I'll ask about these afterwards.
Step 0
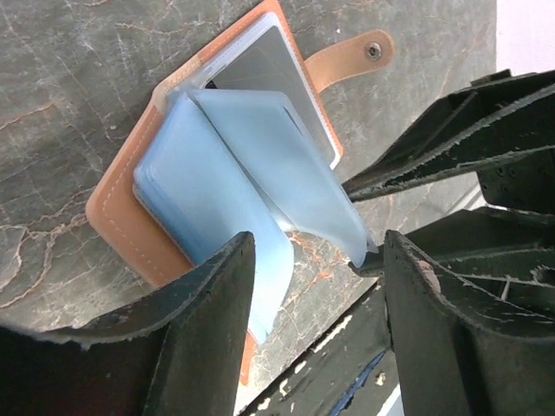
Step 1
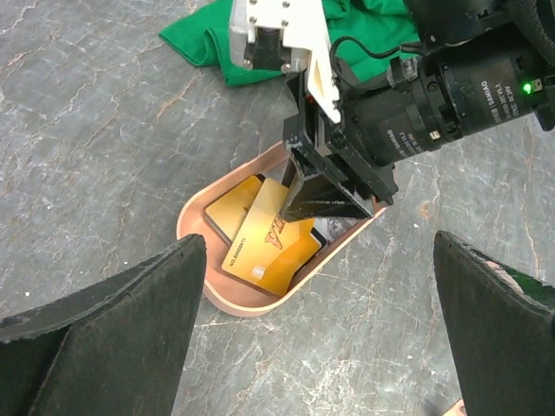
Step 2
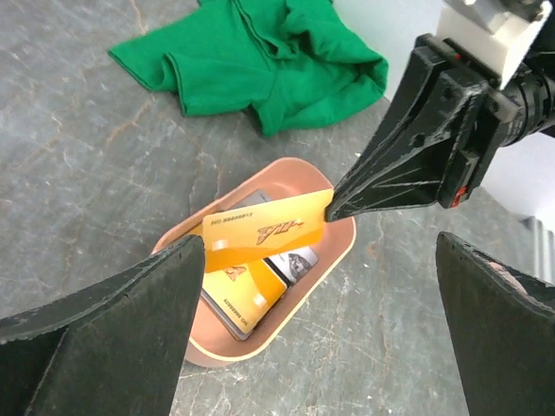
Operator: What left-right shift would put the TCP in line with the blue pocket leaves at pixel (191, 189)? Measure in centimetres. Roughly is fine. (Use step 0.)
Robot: left 4 cm
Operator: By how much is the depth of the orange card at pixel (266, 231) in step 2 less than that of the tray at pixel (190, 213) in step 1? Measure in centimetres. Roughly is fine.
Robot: 5 cm
